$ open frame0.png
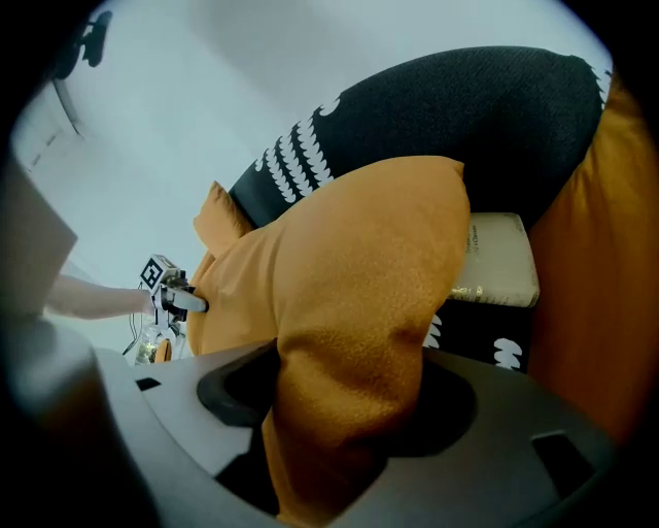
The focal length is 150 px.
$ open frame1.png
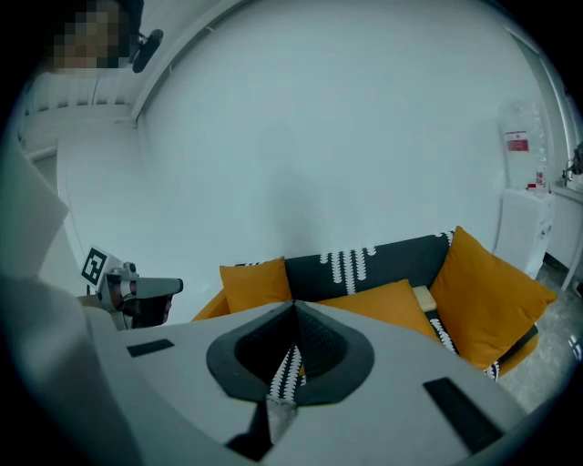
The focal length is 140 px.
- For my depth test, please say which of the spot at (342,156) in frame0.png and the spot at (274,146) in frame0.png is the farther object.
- the spot at (274,146) in frame0.png
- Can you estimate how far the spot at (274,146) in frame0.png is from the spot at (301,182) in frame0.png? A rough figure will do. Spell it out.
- five inches
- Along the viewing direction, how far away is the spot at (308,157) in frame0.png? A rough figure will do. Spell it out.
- eleven inches
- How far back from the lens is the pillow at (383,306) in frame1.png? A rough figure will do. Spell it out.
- nineteen inches
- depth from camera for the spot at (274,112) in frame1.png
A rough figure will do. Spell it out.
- twenty-four inches
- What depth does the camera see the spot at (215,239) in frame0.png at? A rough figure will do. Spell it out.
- twenty-six inches
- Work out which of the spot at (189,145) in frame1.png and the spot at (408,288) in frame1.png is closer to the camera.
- the spot at (408,288) in frame1.png
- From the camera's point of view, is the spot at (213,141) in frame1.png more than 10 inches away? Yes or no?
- yes
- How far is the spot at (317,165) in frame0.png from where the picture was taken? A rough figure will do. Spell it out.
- twelve inches
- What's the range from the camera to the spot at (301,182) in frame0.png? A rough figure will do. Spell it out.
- fourteen inches
